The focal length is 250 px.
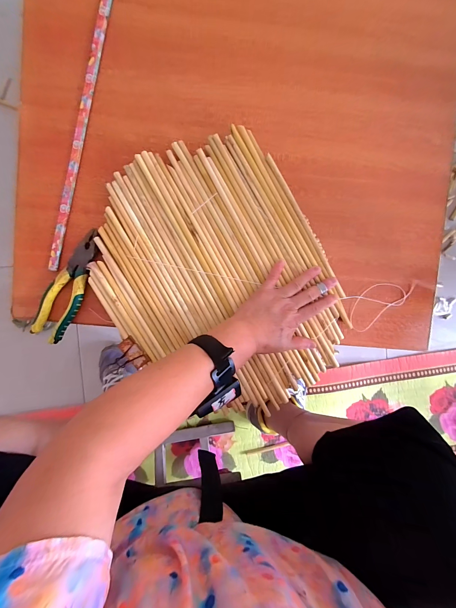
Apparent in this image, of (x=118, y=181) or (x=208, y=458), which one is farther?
(x=208, y=458)

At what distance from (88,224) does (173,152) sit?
7.01 inches

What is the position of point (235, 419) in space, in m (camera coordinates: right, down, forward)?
(0.021, 0.301, 0.658)

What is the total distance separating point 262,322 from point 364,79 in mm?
418

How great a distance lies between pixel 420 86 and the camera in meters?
0.406

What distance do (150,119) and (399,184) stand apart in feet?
1.366

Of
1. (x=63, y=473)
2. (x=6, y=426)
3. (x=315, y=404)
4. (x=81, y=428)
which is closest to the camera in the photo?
(x=63, y=473)

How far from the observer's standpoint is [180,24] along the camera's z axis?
1.275 ft

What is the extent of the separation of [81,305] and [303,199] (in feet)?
1.314

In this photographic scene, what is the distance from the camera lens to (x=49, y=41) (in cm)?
36.9

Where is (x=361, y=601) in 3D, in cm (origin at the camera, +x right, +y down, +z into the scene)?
(11.2, 24.9, 21.1)

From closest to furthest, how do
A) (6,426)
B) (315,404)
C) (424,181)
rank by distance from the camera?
(6,426) → (424,181) → (315,404)

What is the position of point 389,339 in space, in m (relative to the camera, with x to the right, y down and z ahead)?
(0.275, 0.061, 0.430)

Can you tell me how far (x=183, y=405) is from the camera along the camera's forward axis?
26.6 cm

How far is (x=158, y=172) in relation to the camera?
379mm

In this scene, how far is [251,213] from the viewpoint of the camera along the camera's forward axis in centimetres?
39.4

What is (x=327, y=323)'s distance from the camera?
411 millimetres

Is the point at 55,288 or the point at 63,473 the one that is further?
the point at 55,288

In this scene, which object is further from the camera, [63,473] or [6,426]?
[6,426]

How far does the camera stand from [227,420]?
2.151 feet

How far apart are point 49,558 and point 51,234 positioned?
41.2cm

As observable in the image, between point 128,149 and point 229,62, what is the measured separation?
0.209 metres

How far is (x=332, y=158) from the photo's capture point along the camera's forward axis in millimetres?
413
